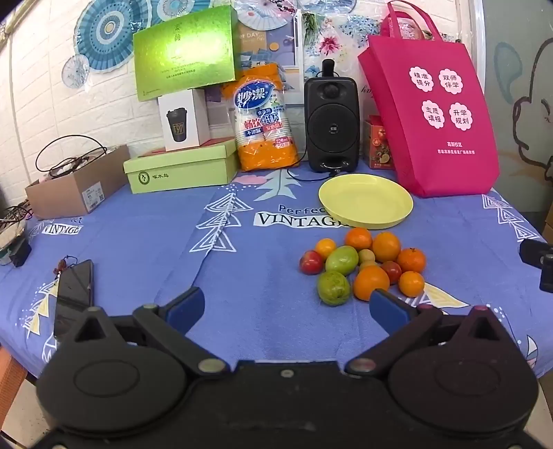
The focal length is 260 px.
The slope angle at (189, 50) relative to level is 85°.
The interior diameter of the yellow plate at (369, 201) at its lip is 17.3 cm.
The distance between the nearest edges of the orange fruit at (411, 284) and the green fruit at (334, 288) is 6.2 cm.
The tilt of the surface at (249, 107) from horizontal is 82°.
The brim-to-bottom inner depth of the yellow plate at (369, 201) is 1.7 cm.
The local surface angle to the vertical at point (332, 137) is 5°.
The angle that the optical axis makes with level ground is 34°.
